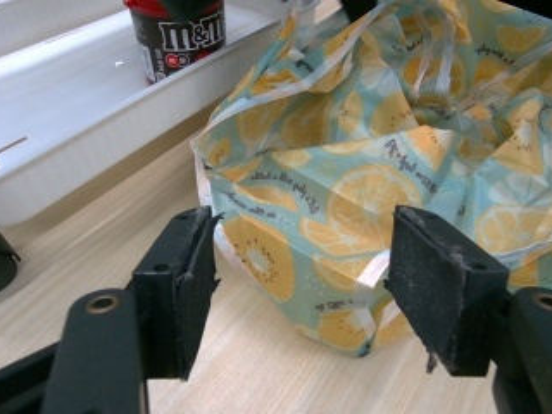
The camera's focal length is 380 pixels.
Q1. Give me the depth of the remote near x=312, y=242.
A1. No remote in view, so I can't say.

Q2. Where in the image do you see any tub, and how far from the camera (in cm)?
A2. x=175, y=33, 24.0cm

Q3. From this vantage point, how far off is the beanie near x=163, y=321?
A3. I can't spot any beanie.

